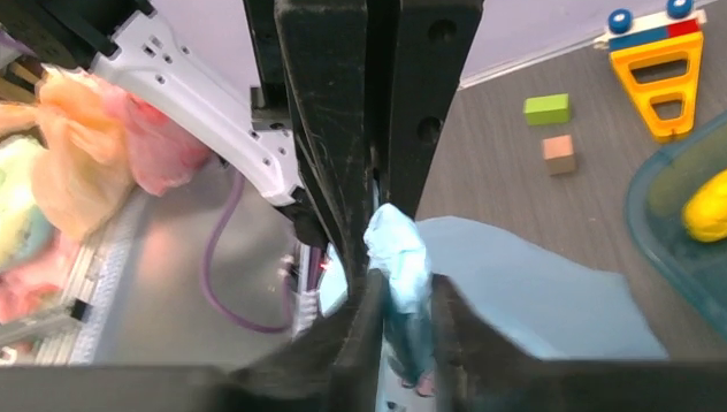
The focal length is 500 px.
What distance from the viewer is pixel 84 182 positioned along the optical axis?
87.3 cm

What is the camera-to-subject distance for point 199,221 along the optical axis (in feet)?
2.64

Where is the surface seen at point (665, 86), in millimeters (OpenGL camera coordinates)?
(332, 131, -518)

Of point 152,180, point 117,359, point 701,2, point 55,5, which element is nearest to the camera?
point 55,5

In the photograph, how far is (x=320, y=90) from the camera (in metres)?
0.14

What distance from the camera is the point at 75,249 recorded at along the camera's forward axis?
95.0 centimetres

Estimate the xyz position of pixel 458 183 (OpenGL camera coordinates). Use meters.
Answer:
(0.118, 0.027, -0.606)

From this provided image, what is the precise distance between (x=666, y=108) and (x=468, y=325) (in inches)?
21.39

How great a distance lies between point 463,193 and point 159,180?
0.53m

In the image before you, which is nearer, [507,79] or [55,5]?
[55,5]

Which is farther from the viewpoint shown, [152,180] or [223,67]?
[152,180]

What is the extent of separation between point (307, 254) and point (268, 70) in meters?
0.50

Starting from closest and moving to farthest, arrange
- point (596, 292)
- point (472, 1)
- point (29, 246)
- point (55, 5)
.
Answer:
point (472, 1)
point (596, 292)
point (55, 5)
point (29, 246)

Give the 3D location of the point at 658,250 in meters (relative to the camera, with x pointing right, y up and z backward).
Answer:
(0.229, -0.034, -0.363)

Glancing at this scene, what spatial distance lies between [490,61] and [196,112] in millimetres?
486

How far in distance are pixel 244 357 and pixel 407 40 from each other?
21.34 inches

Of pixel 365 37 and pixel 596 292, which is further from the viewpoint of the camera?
pixel 596 292

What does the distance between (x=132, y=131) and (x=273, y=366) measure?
2.676ft

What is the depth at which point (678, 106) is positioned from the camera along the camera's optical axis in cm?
51.4

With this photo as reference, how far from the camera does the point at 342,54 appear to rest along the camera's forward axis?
0.13 metres

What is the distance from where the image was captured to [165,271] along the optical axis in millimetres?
771

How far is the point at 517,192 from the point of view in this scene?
0.56 m

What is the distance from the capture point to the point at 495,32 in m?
0.72
